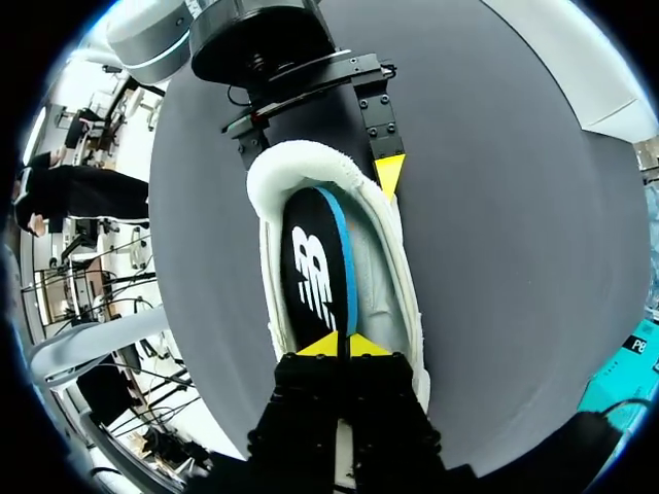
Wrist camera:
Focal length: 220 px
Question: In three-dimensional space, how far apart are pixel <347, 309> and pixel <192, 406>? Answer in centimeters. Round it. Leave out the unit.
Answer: 244

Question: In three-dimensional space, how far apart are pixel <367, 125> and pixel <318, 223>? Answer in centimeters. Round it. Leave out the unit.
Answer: 7

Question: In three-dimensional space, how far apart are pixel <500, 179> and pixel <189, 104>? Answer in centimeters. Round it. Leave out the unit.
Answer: 44

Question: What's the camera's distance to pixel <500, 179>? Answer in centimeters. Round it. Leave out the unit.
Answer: 15

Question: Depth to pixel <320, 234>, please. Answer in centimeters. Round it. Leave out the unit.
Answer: 10

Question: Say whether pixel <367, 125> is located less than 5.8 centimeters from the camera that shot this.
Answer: Nope

